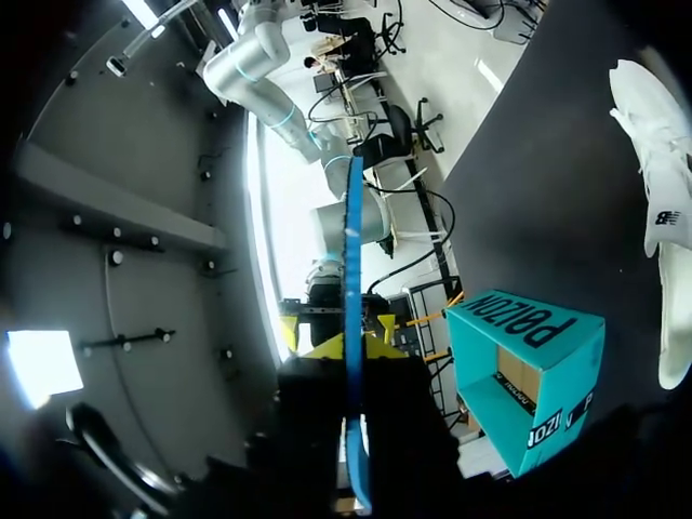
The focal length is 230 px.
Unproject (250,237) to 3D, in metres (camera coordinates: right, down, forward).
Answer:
(-1.396, -0.237, 2.945)

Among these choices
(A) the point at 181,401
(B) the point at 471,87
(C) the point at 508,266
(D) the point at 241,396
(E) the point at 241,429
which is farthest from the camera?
(D) the point at 241,396

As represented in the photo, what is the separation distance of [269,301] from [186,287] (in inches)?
46.17

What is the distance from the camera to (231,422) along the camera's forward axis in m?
2.198

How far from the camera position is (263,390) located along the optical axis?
294.7 centimetres

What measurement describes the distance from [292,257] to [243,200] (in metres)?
1.211

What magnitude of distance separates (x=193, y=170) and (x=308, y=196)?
1.922m

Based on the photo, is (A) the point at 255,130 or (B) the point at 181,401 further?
(A) the point at 255,130

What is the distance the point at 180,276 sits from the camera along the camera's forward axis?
2277 millimetres

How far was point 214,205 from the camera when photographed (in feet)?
10.369

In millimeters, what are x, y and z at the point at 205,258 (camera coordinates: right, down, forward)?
(-2164, 69, 2911)

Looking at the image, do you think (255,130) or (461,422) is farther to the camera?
(255,130)

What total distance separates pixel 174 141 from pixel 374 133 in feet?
9.681

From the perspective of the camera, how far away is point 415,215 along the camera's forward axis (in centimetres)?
314.9

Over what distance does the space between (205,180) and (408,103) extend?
10.678ft

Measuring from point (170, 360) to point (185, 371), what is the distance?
0.266 metres

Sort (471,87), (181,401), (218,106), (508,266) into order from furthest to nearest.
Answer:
(218,106), (181,401), (471,87), (508,266)

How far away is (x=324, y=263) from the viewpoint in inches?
15.66

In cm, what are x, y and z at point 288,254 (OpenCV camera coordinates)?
(-91.5, 0.4, 324.1)

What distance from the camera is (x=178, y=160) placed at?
236.3cm

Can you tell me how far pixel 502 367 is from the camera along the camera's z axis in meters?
0.508

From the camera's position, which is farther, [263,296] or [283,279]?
[283,279]

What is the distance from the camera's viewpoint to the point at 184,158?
2.482 meters
